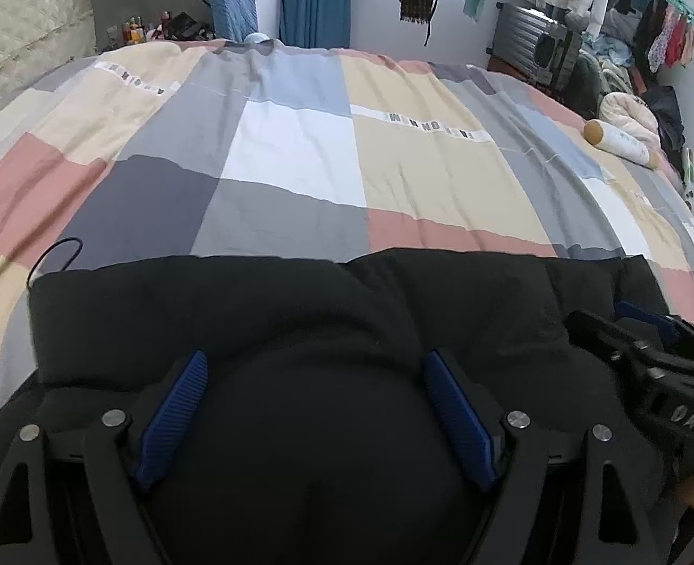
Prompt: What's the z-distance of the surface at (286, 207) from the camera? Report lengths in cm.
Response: 31.1 centimeters

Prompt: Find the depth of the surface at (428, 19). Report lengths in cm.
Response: 91.2 centimeters

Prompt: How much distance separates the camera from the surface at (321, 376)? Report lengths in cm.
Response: 11.3 centimeters

